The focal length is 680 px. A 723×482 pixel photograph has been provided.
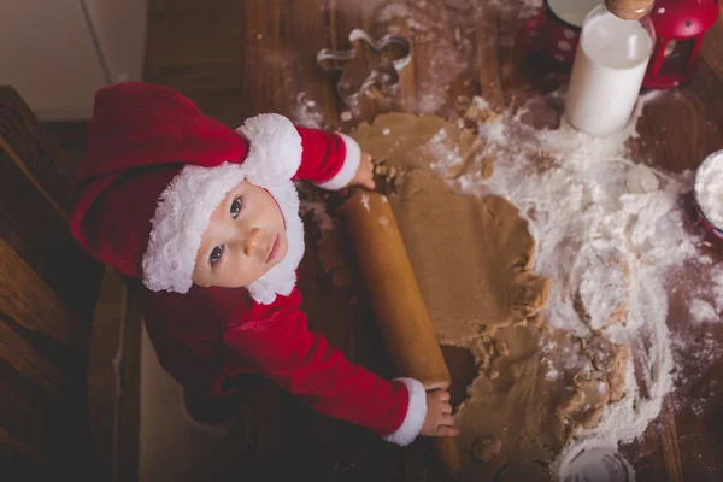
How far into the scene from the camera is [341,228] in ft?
3.34

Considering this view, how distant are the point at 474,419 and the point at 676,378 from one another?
268 mm

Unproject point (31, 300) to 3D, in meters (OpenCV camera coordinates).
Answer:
(-0.48, 0.09, 0.99)

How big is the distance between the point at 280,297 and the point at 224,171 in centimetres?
20

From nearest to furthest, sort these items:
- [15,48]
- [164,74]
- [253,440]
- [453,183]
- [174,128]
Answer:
[174,128] → [253,440] → [453,183] → [15,48] → [164,74]

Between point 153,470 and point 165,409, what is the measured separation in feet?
0.32

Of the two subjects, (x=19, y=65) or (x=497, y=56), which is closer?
(x=497, y=56)

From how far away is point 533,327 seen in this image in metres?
0.94

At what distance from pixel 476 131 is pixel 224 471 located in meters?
0.66

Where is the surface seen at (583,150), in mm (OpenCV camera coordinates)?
(347, -142, 1059)

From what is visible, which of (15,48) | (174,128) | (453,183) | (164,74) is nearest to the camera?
(174,128)

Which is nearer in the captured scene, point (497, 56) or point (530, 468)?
point (530, 468)

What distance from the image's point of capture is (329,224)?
104 cm

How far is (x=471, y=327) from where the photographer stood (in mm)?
949

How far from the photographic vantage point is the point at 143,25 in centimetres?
205

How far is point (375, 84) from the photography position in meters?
1.14

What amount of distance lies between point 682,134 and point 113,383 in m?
1.01

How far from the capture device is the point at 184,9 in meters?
2.09

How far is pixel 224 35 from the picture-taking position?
2051 millimetres

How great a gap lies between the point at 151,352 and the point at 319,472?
419mm

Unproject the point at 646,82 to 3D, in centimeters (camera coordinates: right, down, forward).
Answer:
(45, -25, 108)

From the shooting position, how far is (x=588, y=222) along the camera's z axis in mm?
1000

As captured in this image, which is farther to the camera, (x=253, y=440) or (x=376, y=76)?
(x=376, y=76)
